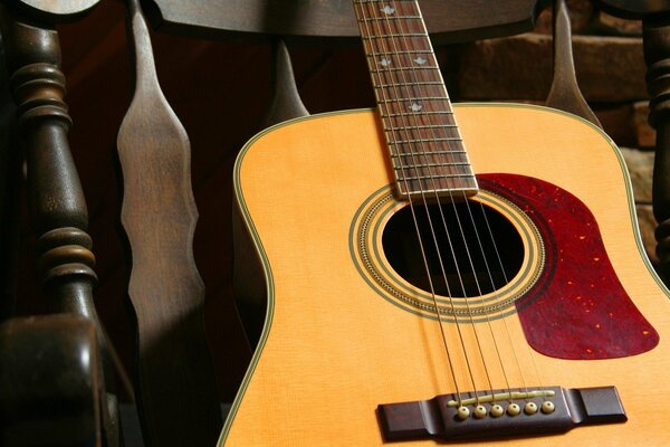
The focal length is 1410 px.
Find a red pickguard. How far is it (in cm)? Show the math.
Location: (572, 279)
Opposite edges: (523, 177), (610, 358)
Apparent size = sqrt((610 - 523)^2 + (358 - 177)^2) = 201 px
Real size: about 13.3 cm
Distance from the camera = focal length * real size / apparent size = 1410 * 13.3 / 201 = 93.3 cm
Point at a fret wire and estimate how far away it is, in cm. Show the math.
Location: (430, 153)
Opposite edges: (391, 154), (466, 152)
Apparent size = sqrt((466 - 391)^2 + (154 - 152)^2) = 75 px
Real size: about 5.5 cm
Distance from the camera = focal length * real size / apparent size = 1410 * 5.5 / 75 = 103.4 cm
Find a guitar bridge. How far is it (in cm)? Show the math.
Location: (500, 414)
Opposite edges: (380, 420), (621, 405)
Apparent size = sqrt((621 - 380)^2 + (420 - 405)^2) = 241 px
Real size: about 14.5 cm
Distance from the camera = focal length * real size / apparent size = 1410 * 14.5 / 241 = 84.8 cm
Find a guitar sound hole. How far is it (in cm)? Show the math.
Location: (458, 250)
Opposite edges: (382, 239), (523, 256)
Apparent size = sqrt((523 - 382)^2 + (256 - 239)^2) = 142 px
Real size: about 10.4 cm
Distance from the camera = focal length * real size / apparent size = 1410 * 10.4 / 142 = 103.3 cm
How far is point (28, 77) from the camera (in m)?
1.016
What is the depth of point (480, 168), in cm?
103.4
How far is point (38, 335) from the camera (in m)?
0.672
